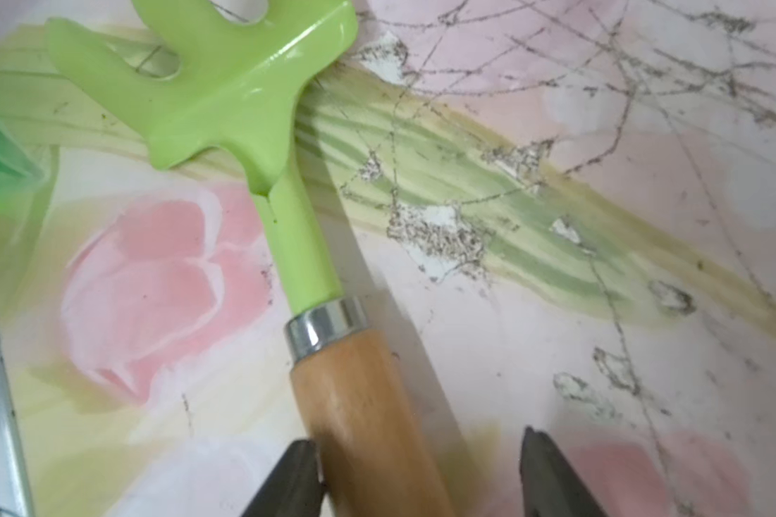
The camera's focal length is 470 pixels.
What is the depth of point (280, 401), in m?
0.121
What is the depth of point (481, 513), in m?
0.108
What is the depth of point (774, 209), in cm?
11.3
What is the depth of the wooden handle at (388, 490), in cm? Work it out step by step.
Real span ≈ 2.2 cm
Edges: (334, 510), (439, 473)
Apparent span = √((439 − 334)² + (510 − 473)²) = 111 px
Distance = focal length × real span / apparent span = 470 × 2.2 / 111 = 9.3 cm
